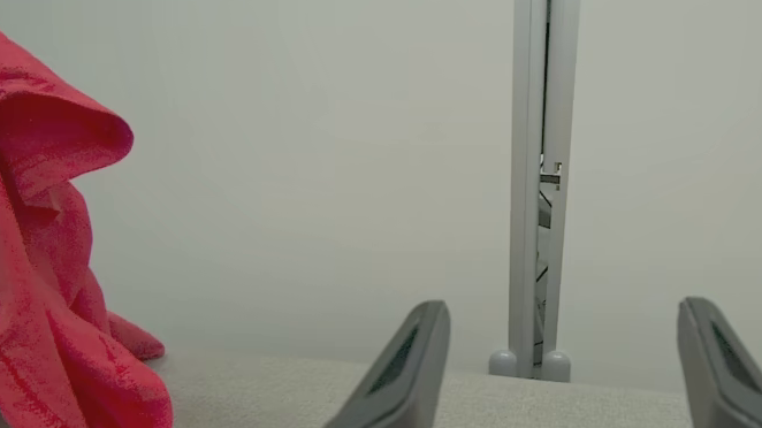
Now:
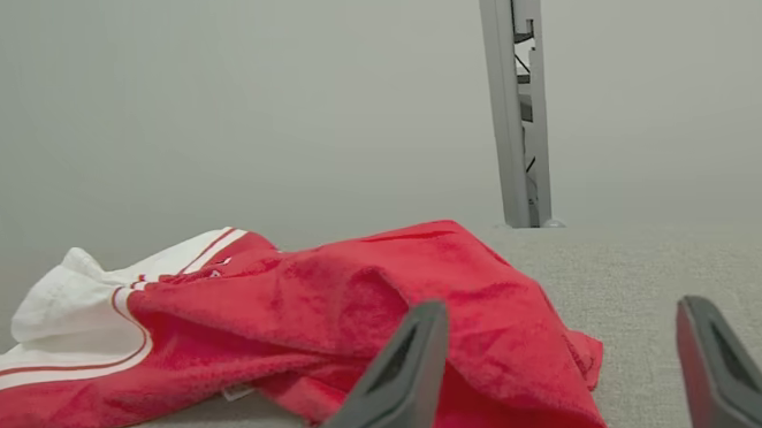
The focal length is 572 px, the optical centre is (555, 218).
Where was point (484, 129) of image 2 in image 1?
[497, 251]
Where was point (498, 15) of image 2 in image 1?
[527, 146]
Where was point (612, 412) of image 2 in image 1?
out of view
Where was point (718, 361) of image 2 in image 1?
on the gripper
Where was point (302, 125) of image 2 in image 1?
[317, 224]
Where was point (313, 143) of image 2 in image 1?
[326, 242]
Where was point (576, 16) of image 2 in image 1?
[602, 156]
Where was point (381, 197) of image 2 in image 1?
[384, 303]
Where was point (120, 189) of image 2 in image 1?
[124, 260]
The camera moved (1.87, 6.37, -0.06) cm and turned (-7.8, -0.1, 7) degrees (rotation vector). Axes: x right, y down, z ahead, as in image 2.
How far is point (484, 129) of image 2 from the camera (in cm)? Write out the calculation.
Same point in image 1: (497, 251)
Lens distortion: small
With the camera's turn undone = (497, 251) rotated by (7.8, 0.1, -7) degrees = (498, 180)
Parallax in y = 180 − 129 = 51 px
Pixels from centre = 180 − 218 = -38 px
Depth = (focal length × move down − pixels from centre × move ahead) ÷ parallax = (572 × 6.37 − (-38) × (-0.06)) ÷ 51 = (3643.64 − 2.28) ÷ 51 = 3641.36 ÷ 51 = 71.4 cm
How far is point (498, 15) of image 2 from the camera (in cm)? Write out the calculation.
Same point in image 1: (527, 146)
Lens distortion: small
With the camera's turn undone = (527, 146) rotated by (7.8, 0.1, -7) degrees = (514, 69)
Parallax in y = 69 − 15 = 54 px
Pixels from centre = 69 − 218 = -149 px
Depth = (focal length × move down − pixels from centre × move ahead) ÷ parallax = (572 × 6.37 − (-149) × (-0.06)) ÷ 54 = (3643.64 − 8.94) ÷ 54 = 3634.7 ÷ 54 = 67.3 cm
